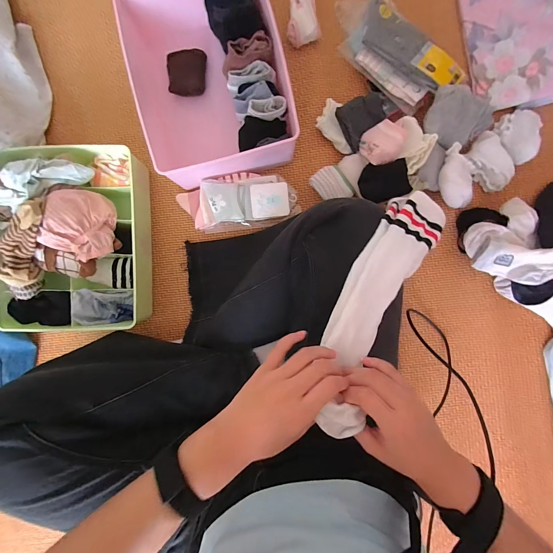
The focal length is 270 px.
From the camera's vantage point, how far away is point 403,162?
0.453 metres

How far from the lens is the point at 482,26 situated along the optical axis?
490mm

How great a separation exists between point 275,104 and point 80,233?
1.264 feet

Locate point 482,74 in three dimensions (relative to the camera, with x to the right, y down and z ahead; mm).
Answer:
(372, -366, 494)

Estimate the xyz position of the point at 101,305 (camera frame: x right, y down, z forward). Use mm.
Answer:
(-316, 53, 494)

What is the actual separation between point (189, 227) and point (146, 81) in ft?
0.885

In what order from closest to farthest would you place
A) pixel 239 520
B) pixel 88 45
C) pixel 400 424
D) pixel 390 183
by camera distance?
pixel 400 424 < pixel 239 520 < pixel 390 183 < pixel 88 45

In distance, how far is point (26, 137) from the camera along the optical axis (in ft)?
1.638

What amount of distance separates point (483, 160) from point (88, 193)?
686 millimetres

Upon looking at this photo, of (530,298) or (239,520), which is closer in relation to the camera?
(239,520)

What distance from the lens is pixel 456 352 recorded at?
1.688 feet

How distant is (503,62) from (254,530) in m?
0.795

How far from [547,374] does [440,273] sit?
0.835 ft

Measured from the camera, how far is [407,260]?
0.316m

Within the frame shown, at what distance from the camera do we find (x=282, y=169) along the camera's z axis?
0.530m

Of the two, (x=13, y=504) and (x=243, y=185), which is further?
(x=243, y=185)

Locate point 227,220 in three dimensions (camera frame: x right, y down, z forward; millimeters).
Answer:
(-88, -100, 488)

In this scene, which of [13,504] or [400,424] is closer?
[400,424]

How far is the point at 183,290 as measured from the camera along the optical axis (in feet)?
1.784

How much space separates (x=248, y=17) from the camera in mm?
461

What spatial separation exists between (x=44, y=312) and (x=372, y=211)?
0.579m

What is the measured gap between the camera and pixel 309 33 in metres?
0.492

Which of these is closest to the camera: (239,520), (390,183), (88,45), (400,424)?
(400,424)
